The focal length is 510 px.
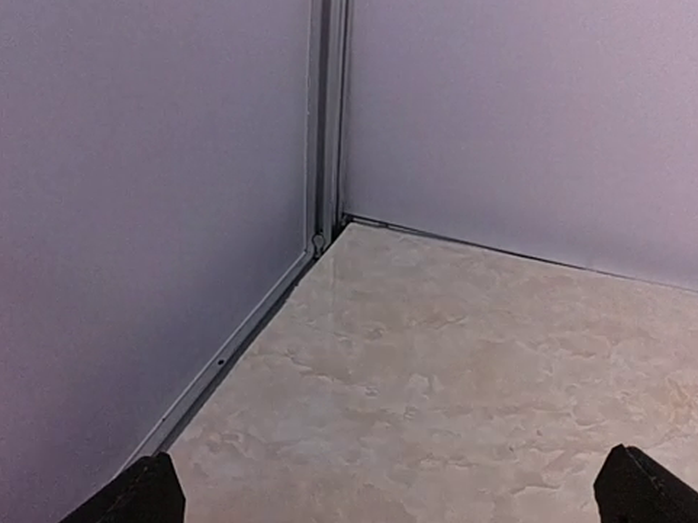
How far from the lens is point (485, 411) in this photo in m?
0.30

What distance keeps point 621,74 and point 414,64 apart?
19.1 centimetres

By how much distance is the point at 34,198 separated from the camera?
0.20 m

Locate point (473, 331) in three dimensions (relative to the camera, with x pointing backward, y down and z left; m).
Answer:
(-0.366, 0.052, -0.091)

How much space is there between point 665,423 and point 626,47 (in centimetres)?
30.9

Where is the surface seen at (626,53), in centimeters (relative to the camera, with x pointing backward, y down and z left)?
(-37.4, -17.9, -23.9)

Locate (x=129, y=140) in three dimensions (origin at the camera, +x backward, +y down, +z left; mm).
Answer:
(-257, -64, 120)

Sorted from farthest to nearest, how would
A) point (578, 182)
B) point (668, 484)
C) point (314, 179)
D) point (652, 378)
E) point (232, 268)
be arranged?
point (314, 179) > point (578, 182) > point (232, 268) > point (652, 378) > point (668, 484)

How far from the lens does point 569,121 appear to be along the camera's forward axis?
16.61 inches

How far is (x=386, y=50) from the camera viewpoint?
1.480 feet

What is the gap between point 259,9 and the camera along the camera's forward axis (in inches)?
13.49

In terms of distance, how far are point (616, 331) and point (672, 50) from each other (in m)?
0.25

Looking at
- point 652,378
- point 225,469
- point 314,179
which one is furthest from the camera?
point 314,179

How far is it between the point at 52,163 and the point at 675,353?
427 millimetres

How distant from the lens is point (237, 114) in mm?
354

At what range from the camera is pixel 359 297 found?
0.40 m

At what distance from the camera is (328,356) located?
0.34 meters

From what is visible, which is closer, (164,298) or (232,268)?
(164,298)

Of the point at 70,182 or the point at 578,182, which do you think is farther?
the point at 578,182

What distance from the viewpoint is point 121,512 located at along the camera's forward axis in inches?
3.13

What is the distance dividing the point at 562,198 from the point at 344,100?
0.23 meters

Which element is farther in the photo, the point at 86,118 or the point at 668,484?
the point at 86,118

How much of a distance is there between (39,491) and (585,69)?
505 millimetres
